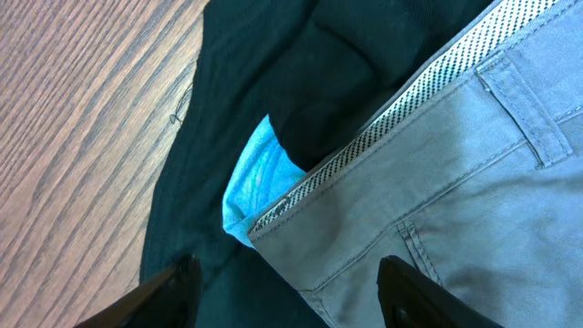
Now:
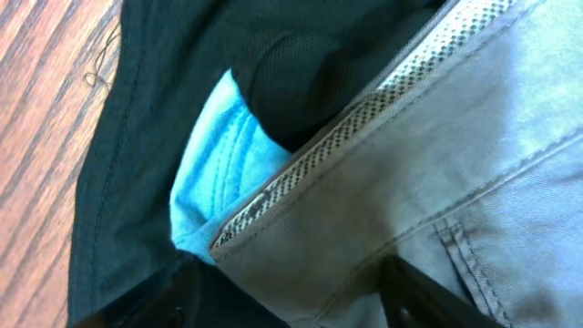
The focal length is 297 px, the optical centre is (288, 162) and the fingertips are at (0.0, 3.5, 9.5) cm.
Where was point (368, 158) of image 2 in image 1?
[354, 181]
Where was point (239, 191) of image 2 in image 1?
[268, 197]
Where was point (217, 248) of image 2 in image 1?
[253, 233]
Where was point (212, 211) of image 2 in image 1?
[250, 210]
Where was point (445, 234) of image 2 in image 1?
[404, 232]
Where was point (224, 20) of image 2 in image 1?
[266, 87]
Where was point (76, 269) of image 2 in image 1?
[148, 249]
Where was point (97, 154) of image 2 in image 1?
[170, 168]
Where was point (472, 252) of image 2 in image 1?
[421, 244]
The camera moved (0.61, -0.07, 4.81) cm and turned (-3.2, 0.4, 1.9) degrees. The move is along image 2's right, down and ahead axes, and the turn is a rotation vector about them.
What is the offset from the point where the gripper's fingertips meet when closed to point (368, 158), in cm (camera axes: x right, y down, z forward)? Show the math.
In image 1: (354, 181)
Lens distortion: small
Corrected for the turn = (354, 181) rotated by (3.2, -0.4, -1.9) degrees = (352, 162)
Disparity in x = 352 - 368 = -16 px
Pixels from centre = 352 - 288 = 64 px
Depth = (focal length · move right - pixels from centre · move ahead) / disparity = (297 · 0.61 - 64 · 4.81) / (-16) = (181.17 - 307.84) / (-16) = -126.67 / (-16) = 7.9 cm
Right of the camera = (x - centre x) · depth / focal length = (368 - 288) · 7.9 / 297 = 2.1 cm
Down from the camera = (y - centre y) · depth / focal length = (158 - 162) · 7.9 / 297 = -0.1 cm
Offset = (right, down, depth) - fingertips = (2.1, -0.1, 7.9) - (0.0, 3.5, 9.5) = (2.1, -3.6, -1.6) cm
Between the fingers? no
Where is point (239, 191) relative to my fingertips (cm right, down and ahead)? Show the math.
In image 1: (268, 197)
Lens distortion: small
Corrected for the turn = (268, 197) rotated by (3.2, -0.4, -1.9) degrees = (267, 181)
Disparity in x = 267 - 239 = 28 px
Pixels from centre = 267 - 288 = -21 px
Depth = (focal length · move right - pixels from centre · move ahead) / disparity = (297 · 0.61 - (-21) · 4.81) / 28 = (181.17 - (-101.01)) / 28 = 282.18 / 28 = 10.1 cm
Right of the camera = (x - centre x) · depth / focal length = (239 - 288) · 10.1 / 297 = -1.7 cm
Down from the camera = (y - centre y) · depth / focal length = (191 - 162) · 10.1 / 297 = 1.0 cm
Offset = (right, down, depth) - fingertips = (-1.7, 1.0, 10.1) - (0.0, 3.5, 9.5) = (-1.7, -2.5, 0.6) cm
Between the fingers? no
